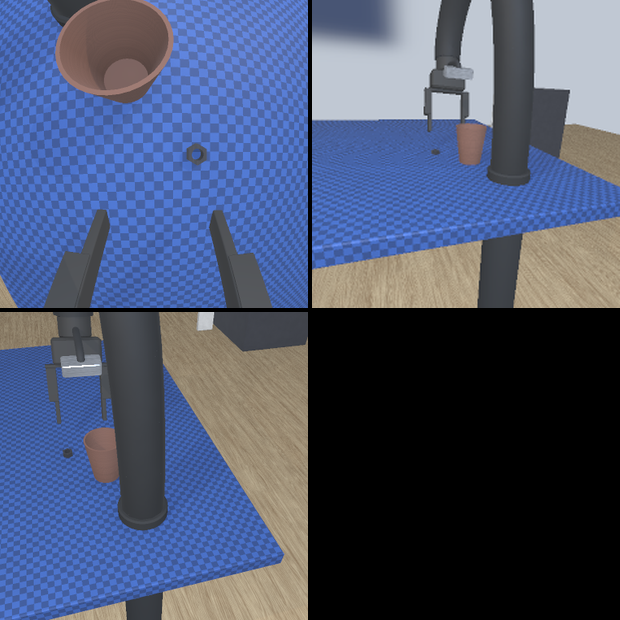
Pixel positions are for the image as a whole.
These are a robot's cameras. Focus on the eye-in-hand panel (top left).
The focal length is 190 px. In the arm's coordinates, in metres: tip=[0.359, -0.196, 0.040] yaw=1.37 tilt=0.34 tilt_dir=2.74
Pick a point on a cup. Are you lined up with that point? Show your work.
Cup: at (115, 48)
Where the gripper would land: (156, 201)
Gap right in the image ≈ -0.040 m
Gap up in the image ≈ 0.154 m
Image right, in the arm's axes = (cos(yaw), sin(yaw)) = (cos(1.37), sin(1.37)) = (0.199, 0.980)
Image up, in the arm's axes = (-sin(yaw), cos(yaw)) = (-0.980, 0.199)
Move = gap right · image right + gap up · image up = -0.040 · (0.199, 0.980) + 0.154 · (-0.980, 0.199) = (-0.159, -0.009) m
New position = tip + move = (0.359, -0.196) + (-0.159, -0.009) = (0.200, -0.205) m
Length of the move = √((-0.159)² + (-0.009)²) = 0.159 m
Lined up (within 0.02 m)? 0.159 ≥ 0.02, so no
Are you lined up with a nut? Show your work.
Nut: at (201, 156)
Where the gripper would land: (156, 201)
Gap right in the image ≈ 0.046 m
Gap up in the image ≈ 0.049 m
Image right, in the arm's axes = (cos(yaw), sin(yaw)) = (cos(1.37), sin(1.37)) = (0.199, 0.980)
Image up, in the arm's axes = (-sin(yaw), cos(yaw)) = (-0.980, 0.199)
Move = gap right · image right + gap up · image up = 0.046 · (0.199, 0.980) + 0.049 · (-0.980, 0.199) = (-0.039, 0.055) m
New position = tip + move = (0.359, -0.196) + (-0.039, 0.055) = (0.320, -0.141) m
Length of the move = √((-0.039)² + 0.055²) = 0.067 m
Lined up (within 0.02 m)? 0.067 ≥ 0.02, so no
